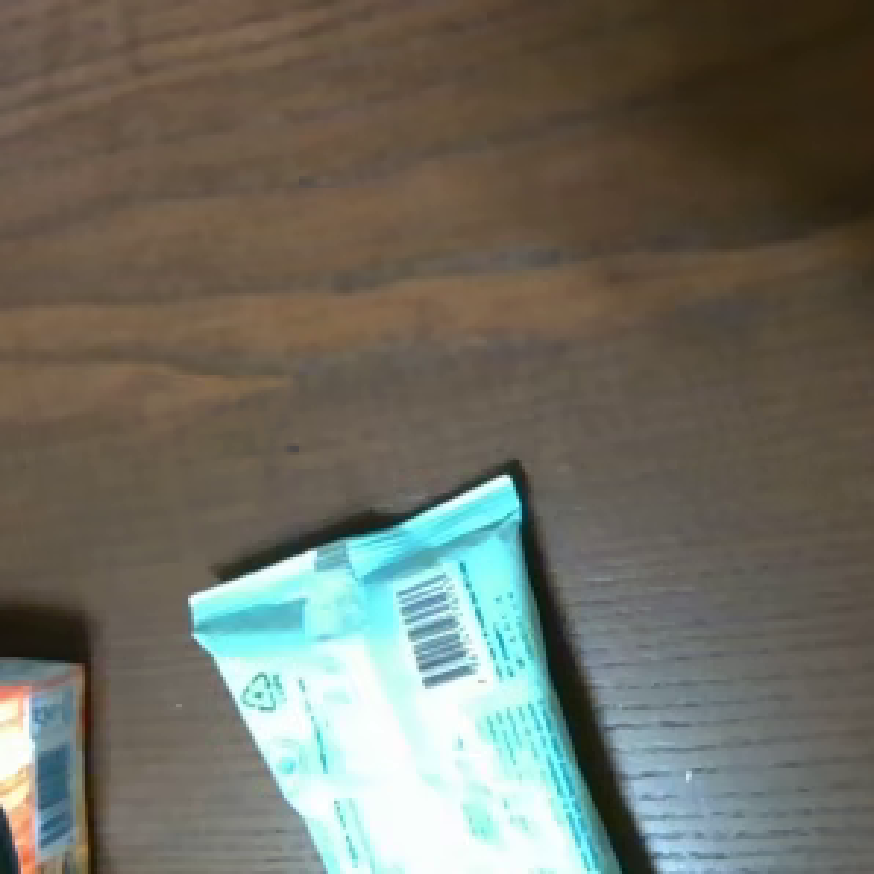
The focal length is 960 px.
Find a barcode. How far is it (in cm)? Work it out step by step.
Position in the image: (423, 599)
Opposite edges: (420, 582), (451, 680)
Apparent span = sqrt((451 - 420)^2 + (680 - 582)^2) = 103 px
Physical span ≈ 2.3 cm
Depth = focal length * physical span / apparent span = 960 * 2.3 / 103 = 21.4 cm
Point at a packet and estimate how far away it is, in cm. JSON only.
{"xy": [373, 640], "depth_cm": 21.4}
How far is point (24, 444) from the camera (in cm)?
25.4
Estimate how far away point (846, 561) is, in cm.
20.7
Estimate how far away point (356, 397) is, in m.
0.230
